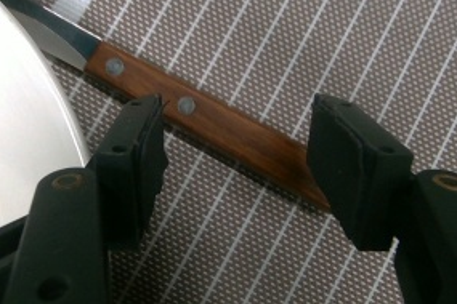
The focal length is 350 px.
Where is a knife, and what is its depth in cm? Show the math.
Location: (246, 141)
Opposite edges: (125, 95), (143, 61)
Size in pixels = √((143 - 125)² + (95 - 61)²) = 38 px
Physical size ≈ 1.3 cm
Depth = focal length × physical size / size in pixels = 350 × 1.3 / 38 = 12.0 cm
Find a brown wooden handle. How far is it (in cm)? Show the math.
Location: (223, 127)
Opposite edges: (204, 141), (225, 104)
Size in pixels = √((225 - 204)² + (141 - 104)²) = 43 px
Physical size ≈ 1.5 cm
Depth = focal length × physical size / size in pixels = 350 × 1.5 / 43 = 12.2 cm
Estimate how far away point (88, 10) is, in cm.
12.8
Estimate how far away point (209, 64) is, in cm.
12.9
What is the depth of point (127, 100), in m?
0.126
